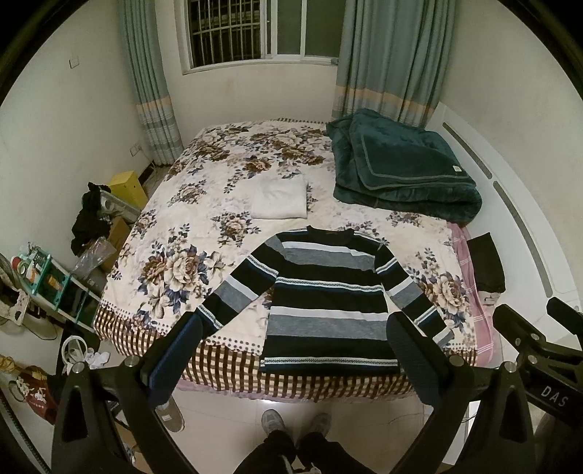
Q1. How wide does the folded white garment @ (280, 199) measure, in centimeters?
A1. Around 25.2 centimeters across.

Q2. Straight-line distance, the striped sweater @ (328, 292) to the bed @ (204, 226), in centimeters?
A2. approx 61.9 centimeters

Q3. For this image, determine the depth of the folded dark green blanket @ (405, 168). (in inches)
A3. About 35.6 inches from the camera.

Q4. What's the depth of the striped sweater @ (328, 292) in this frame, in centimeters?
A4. About 78.4 centimeters.

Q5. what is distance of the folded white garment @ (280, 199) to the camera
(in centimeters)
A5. That's 102.3 centimeters.

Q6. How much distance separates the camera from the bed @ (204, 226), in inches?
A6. The camera is 38.2 inches from the bed @ (204, 226).

